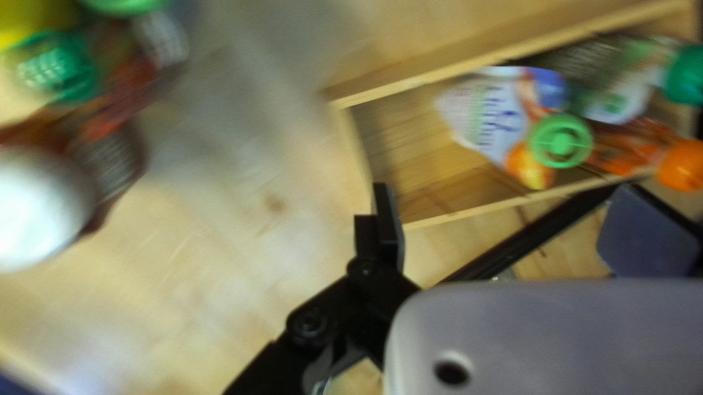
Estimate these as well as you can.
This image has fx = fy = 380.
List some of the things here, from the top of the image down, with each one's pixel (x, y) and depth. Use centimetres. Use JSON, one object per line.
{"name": "bottle with green cap", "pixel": [611, 79], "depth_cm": 26.2}
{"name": "wooden box", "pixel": [388, 111], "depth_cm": 34.4}
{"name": "orange bottle", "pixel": [625, 150], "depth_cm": 26.7}
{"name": "bottle with white cap", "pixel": [47, 200], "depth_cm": 17.4}

